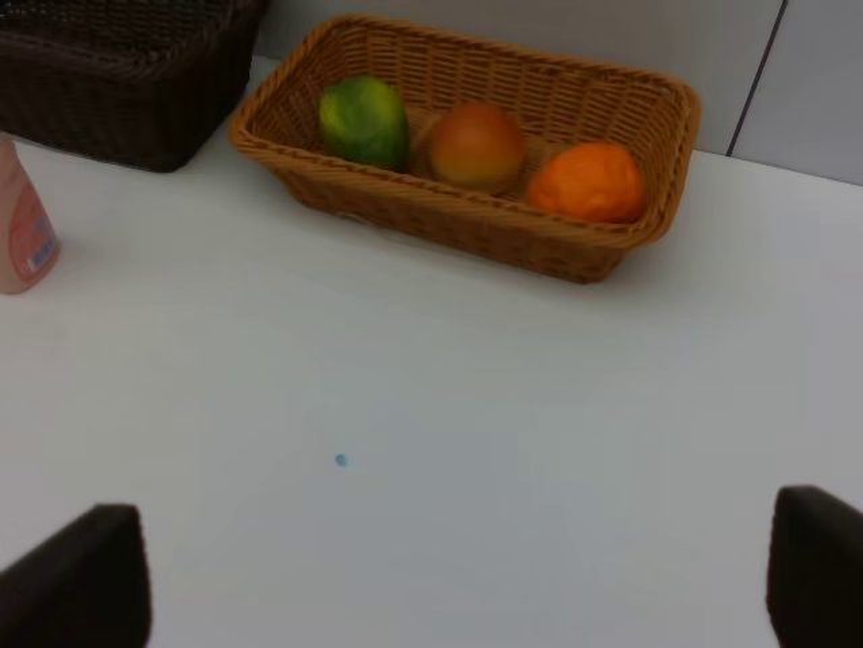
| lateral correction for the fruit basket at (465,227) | right |
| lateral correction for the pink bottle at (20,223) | left |
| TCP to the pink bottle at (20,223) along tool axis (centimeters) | 37.2 |
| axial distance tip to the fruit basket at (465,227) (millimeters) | 404 |
